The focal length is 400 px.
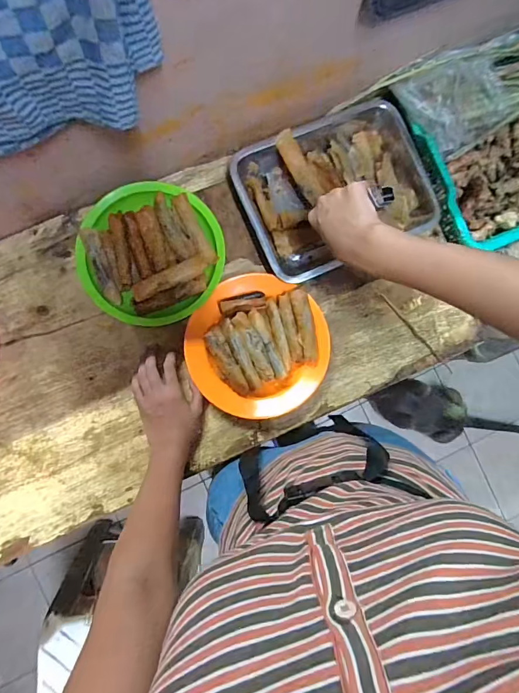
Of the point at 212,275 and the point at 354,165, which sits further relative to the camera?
the point at 354,165

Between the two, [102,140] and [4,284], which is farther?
[4,284]

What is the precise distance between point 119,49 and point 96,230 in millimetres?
268

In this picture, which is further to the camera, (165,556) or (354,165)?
(354,165)

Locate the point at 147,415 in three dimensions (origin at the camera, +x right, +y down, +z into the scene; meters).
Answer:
(-0.159, 0.099, 0.572)

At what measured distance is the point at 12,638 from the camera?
124.5 centimetres

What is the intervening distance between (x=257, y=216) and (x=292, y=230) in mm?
57

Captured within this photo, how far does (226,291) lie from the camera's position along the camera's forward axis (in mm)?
593

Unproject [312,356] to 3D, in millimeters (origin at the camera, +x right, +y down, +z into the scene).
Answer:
(79, 14, 598)

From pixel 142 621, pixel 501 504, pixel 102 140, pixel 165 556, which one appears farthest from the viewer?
pixel 501 504

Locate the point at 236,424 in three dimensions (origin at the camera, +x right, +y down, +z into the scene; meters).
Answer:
(-0.034, 0.119, 0.610)

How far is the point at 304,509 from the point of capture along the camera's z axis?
33.7 centimetres

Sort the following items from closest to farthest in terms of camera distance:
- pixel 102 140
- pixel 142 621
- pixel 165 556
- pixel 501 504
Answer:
pixel 142 621
pixel 165 556
pixel 102 140
pixel 501 504

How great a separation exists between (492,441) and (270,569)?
138.2 centimetres

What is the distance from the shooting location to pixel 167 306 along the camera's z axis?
0.582m

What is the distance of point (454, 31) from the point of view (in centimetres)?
58.6

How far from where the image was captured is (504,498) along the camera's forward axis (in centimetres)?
134.3

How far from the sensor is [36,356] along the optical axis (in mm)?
600

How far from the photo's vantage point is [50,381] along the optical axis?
1.971 ft

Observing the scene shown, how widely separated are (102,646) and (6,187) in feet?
1.670

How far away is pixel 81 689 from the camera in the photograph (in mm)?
269

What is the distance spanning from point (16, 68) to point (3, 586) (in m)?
1.474

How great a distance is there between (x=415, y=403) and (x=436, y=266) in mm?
974
